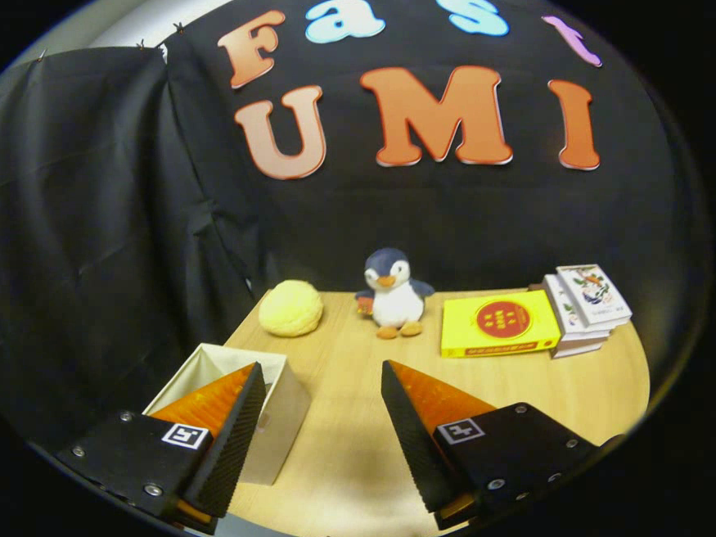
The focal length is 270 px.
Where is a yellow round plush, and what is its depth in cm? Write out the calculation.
Pixel: (290, 308)
Opposite edges: (256, 309), (323, 309)
Apparent size = 323 - 256 = 67 px
Physical size ≈ 17.0 cm
Depth = focal length · physical size / apparent size = 270 · 17.0 / 67 = 68.5 cm
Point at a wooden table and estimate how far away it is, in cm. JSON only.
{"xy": [353, 443], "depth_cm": 36.1}
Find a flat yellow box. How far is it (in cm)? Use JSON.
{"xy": [498, 324], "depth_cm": 47.5}
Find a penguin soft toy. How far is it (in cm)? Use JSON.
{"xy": [392, 291], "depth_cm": 57.8}
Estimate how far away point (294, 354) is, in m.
0.614
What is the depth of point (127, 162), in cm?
65.4
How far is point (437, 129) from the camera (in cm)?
57.2
